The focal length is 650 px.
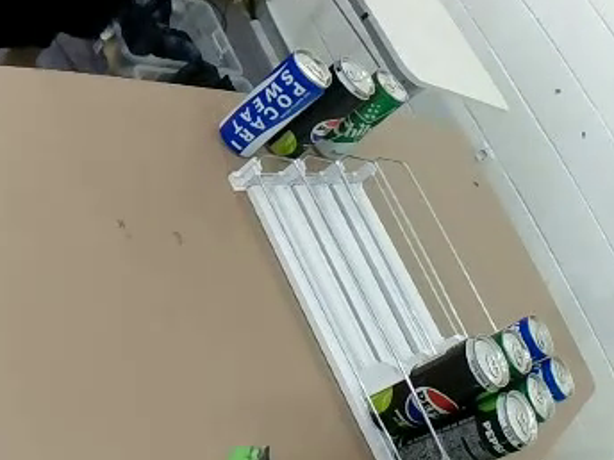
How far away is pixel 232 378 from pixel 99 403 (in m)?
0.13

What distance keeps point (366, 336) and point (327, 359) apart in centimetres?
7.2

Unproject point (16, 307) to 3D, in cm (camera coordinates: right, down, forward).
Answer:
(-21.1, 5.4, 43.4)

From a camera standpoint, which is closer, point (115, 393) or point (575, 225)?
point (115, 393)

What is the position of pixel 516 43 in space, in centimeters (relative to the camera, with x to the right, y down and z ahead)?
(71.1, -64.5, 207.4)

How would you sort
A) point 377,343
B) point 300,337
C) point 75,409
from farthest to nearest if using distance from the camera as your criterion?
1. point 377,343
2. point 300,337
3. point 75,409

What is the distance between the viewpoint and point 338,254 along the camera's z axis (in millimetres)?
732

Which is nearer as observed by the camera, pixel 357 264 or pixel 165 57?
pixel 357 264

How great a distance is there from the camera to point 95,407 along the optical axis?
0.44 meters

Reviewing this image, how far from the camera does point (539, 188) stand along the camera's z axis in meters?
2.05

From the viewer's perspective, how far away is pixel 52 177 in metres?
0.52

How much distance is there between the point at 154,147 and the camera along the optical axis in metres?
0.62

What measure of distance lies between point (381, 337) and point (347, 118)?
25.6cm

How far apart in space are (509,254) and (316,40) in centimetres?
176.0

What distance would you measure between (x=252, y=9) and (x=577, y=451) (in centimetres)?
227.7

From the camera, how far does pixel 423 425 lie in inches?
22.62

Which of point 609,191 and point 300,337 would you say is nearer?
point 300,337

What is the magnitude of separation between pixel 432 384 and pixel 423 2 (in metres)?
1.33

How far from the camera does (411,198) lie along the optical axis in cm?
94.6

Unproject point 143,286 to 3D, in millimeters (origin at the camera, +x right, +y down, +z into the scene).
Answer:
(-137, 46, 528)

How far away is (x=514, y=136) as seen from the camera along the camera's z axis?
2.10 meters

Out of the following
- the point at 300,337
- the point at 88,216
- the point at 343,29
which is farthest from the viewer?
the point at 343,29

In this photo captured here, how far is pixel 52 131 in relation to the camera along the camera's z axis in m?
0.54
